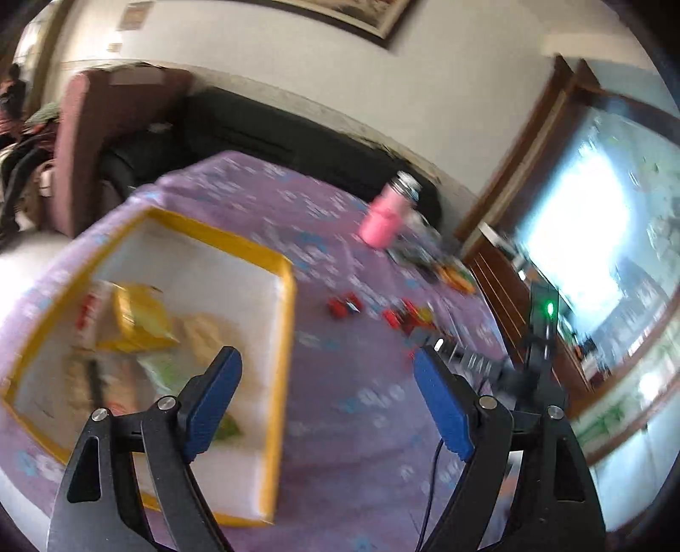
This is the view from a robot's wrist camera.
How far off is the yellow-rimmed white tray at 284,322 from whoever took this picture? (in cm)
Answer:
The yellow-rimmed white tray at 284,322 sits about 28.9 cm away.
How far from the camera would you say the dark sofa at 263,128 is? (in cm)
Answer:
It's 135.5 cm away.
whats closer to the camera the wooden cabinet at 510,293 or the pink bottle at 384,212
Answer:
The pink bottle is closer to the camera.
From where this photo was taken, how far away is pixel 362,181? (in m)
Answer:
Looks like 1.550 m.
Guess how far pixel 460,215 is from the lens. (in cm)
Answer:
It's about 185.2 cm away.
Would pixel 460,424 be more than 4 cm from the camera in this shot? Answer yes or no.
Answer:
Yes
